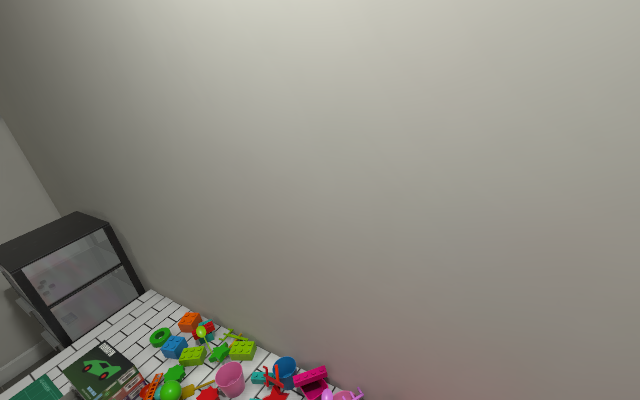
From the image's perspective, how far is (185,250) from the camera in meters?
1.24

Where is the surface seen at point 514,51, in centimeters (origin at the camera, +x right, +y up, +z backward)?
(23.7, 18.1, -40.5)

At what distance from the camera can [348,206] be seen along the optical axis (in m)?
0.68

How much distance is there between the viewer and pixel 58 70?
1.15 metres

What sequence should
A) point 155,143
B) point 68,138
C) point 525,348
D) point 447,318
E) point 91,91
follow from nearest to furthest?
point 525,348, point 447,318, point 155,143, point 91,91, point 68,138

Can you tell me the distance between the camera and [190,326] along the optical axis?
52.55 inches

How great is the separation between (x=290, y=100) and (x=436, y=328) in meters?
0.55

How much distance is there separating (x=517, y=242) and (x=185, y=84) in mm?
764

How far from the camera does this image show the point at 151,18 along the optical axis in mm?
751

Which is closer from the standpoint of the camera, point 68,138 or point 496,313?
point 496,313

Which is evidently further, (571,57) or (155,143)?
(155,143)

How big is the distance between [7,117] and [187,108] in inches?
63.90

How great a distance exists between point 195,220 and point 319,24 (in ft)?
2.52

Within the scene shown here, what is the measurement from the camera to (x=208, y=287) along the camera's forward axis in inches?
50.17

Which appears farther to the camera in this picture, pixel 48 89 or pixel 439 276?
pixel 48 89

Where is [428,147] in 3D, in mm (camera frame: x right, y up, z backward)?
(171, 83, -522)

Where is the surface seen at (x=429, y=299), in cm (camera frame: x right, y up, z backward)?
(22.0, -20.0, -66.6)

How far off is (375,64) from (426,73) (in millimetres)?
81

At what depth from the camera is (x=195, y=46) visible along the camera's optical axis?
71.3 centimetres

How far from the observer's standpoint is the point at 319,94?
23.27 inches

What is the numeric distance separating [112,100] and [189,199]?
0.39 m

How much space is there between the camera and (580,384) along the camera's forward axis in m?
0.56

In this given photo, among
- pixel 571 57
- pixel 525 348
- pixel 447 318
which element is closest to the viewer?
pixel 571 57
